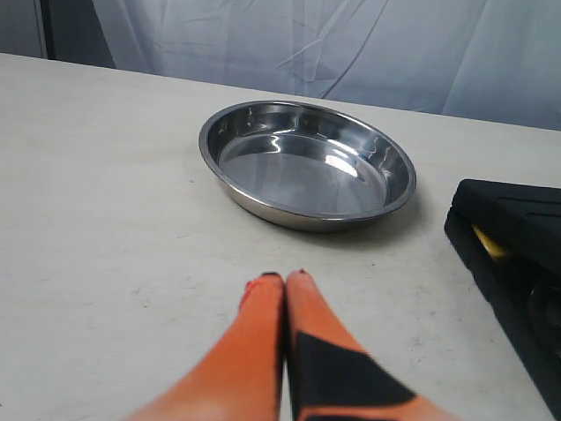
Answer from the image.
Input: Work out how far the surface at (64, 159) is from the camera's viewpoint.
Output: around 43.5 cm
Input: Work out how far the surface at (49, 300) is from the camera's viewpoint.
Output: around 30.7 cm
Input: Work out how far the surface at (491, 224) is from the camera's viewpoint.
Output: around 39.7 cm
Input: Work out how far the surface at (430, 187) is from the camera's viewpoint.
Output: around 52.7 cm
Input: Work out how far the surface at (115, 337) is from the camera's viewpoint.
Output: around 29.4 cm
Input: Work out how far the surface at (346, 367) is from the camera's viewpoint.
Output: around 7.3 cm
